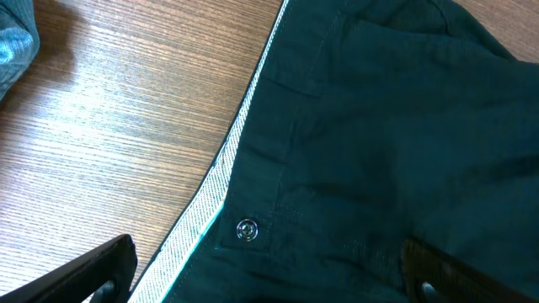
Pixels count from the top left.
A card covers exactly one half of the image, left or right. Which half must it be if the part of the dark cloth at (x=388, y=156) is hidden?
Answer: right
Stitching this image onto the left end of a panorama, would the blue garment at (x=19, y=38) sit nearer the stitch line than the far edge?
Answer: no
